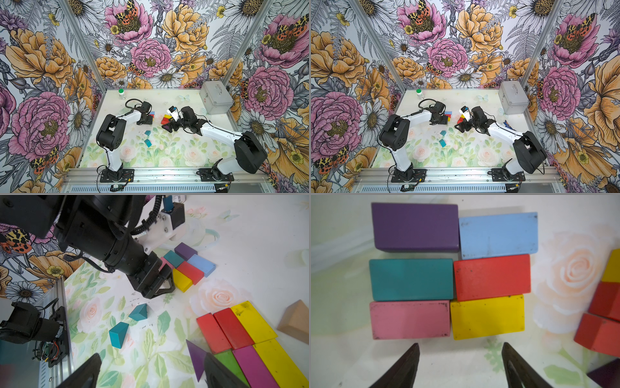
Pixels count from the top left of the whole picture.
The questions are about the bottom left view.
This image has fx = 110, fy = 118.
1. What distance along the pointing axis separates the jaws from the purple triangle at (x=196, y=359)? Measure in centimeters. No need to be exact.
5 centimeters or so.
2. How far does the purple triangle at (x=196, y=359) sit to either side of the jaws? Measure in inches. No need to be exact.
Around 3 inches right.
